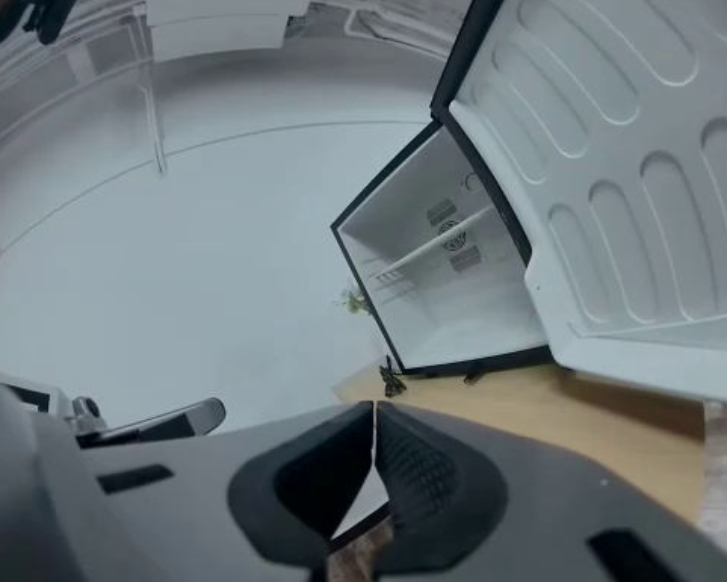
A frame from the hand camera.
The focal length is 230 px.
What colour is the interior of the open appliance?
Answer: White
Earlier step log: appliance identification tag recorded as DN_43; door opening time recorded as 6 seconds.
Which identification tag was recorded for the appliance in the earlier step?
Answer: DN_43
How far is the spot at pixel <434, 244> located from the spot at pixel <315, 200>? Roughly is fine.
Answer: Approx. 0.90 m
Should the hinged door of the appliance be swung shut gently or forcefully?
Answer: Gently
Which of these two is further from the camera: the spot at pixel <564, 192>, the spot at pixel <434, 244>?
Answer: The spot at pixel <434, 244>
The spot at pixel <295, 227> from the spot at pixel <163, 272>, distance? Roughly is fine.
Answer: Approx. 0.65 m
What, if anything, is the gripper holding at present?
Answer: Nothing
